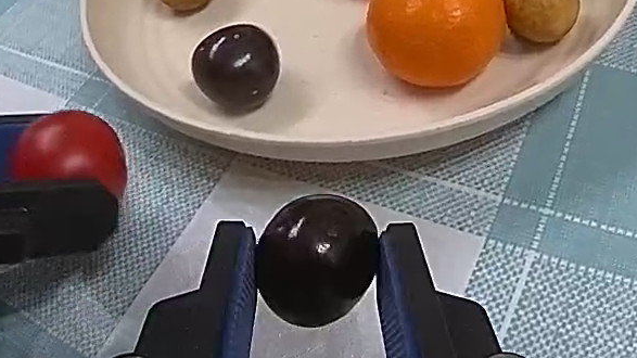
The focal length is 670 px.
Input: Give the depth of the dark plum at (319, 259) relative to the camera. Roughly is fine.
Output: 12 centimeters
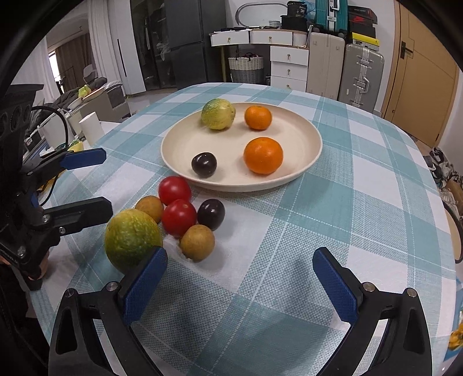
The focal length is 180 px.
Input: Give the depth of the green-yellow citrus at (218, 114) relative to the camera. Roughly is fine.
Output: 22 centimeters
